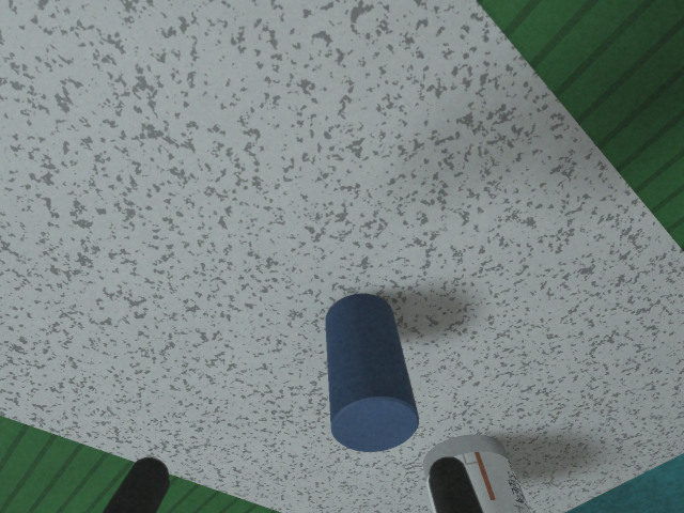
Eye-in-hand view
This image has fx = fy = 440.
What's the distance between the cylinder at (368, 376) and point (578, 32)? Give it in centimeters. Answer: 17.9
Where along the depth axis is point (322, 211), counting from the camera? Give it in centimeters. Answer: 23.1
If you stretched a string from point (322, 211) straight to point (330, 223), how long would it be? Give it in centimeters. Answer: 0.9
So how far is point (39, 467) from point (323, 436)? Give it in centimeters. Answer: 21.9
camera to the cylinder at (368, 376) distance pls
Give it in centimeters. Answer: 21.0
